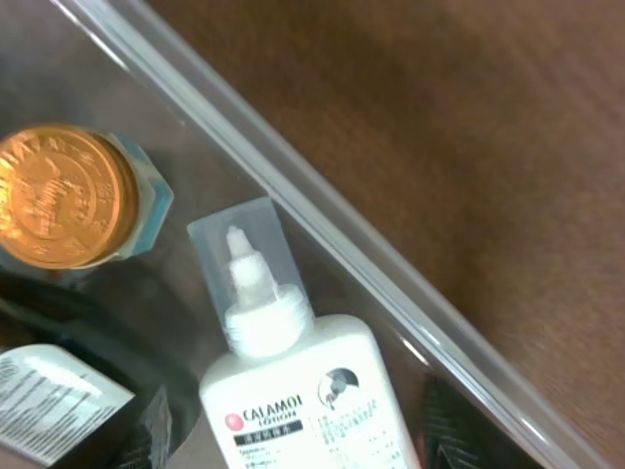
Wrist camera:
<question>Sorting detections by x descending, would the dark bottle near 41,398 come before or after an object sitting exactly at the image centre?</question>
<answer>after</answer>
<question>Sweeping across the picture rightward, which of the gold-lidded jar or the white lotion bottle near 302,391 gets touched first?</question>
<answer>the gold-lidded jar</answer>
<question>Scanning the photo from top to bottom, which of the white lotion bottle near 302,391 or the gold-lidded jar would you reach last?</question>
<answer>the white lotion bottle</answer>
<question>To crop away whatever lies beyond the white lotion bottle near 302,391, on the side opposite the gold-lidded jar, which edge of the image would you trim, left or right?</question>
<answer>right</answer>
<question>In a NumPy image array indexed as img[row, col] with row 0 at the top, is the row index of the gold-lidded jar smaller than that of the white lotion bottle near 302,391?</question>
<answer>yes</answer>
